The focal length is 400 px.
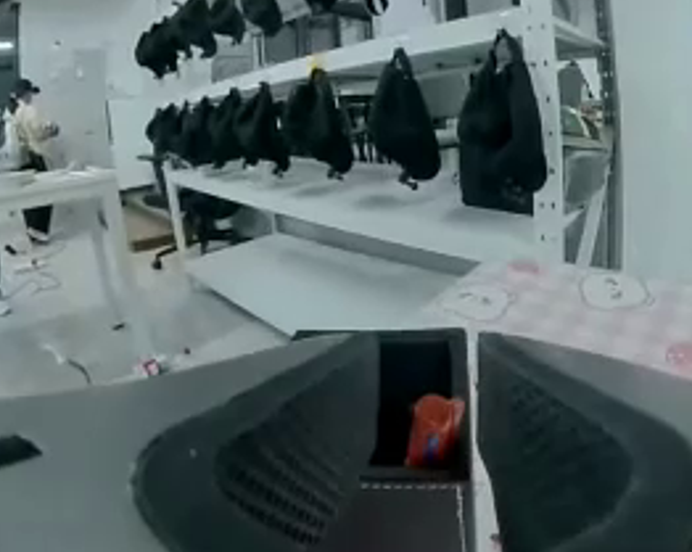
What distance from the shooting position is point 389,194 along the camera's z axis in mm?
1166

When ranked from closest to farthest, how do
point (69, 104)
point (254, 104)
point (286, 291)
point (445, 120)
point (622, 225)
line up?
point (622, 225) < point (254, 104) < point (445, 120) < point (286, 291) < point (69, 104)

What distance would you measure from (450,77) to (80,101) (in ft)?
14.698

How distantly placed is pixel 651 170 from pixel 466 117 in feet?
2.012

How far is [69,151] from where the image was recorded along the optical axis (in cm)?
409.6

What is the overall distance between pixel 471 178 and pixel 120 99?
5111mm

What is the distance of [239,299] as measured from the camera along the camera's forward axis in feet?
6.224

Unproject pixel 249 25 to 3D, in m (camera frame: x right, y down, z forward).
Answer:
(-0.358, -0.805, 1.159)

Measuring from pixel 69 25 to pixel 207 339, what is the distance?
4.526 m

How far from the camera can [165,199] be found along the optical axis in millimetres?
2735

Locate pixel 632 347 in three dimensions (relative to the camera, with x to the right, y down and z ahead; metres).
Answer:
(0.248, 0.080, 0.313)

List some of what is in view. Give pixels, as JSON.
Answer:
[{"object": "holder", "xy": [384, 534]}, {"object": "red marker", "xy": [429, 434]}]

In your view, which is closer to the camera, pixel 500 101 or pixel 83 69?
pixel 500 101

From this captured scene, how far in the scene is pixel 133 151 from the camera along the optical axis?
4.747 metres

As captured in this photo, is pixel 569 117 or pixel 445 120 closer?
pixel 569 117

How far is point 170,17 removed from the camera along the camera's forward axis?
4.968 feet

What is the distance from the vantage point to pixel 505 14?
52.5cm

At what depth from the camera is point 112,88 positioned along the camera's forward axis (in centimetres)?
439.3
